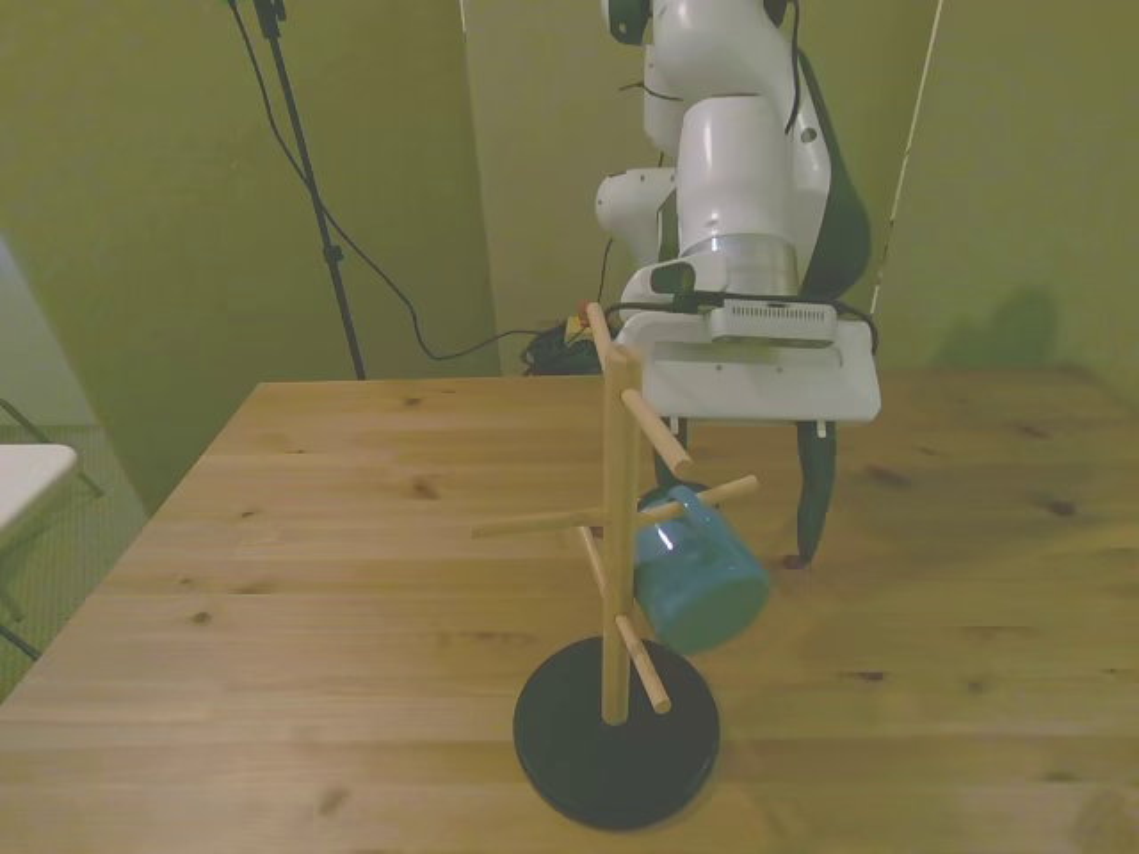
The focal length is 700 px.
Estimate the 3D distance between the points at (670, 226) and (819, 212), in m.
0.12
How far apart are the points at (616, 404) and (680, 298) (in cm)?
8.7
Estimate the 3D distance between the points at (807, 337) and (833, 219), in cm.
13.2
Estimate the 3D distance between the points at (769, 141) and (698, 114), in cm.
5.9
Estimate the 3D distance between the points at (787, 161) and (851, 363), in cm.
15.8
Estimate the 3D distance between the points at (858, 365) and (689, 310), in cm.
13.2
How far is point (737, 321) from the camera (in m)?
0.49
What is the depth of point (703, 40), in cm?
64.1
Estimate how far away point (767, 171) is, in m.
0.50
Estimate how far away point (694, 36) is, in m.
0.64
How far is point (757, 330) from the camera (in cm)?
50.0
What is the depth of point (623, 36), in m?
0.81
